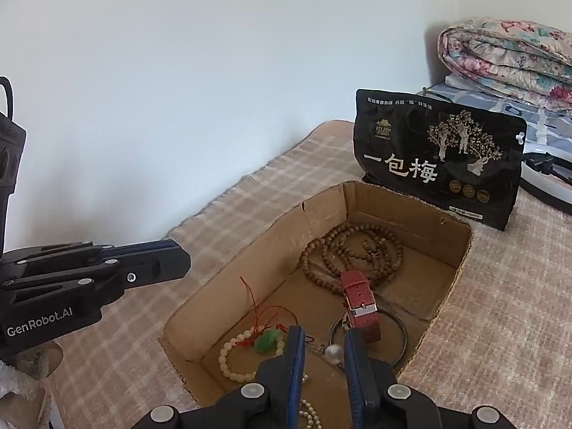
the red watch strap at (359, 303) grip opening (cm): 2
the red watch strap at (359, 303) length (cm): 6
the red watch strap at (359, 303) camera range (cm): 22
